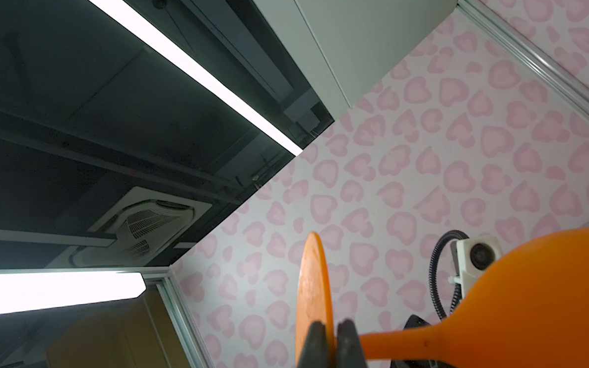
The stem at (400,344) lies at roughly 4.9 inches from the camera.
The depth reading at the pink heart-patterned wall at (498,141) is 28.2 inches.
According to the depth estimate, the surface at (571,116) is 26.2 inches from the camera.
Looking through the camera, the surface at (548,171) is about 26.4 inches away.
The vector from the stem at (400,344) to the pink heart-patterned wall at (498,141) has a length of 29.4 inches.
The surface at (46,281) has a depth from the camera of 25.4 inches.
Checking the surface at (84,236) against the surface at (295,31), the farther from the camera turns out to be the surface at (84,236).
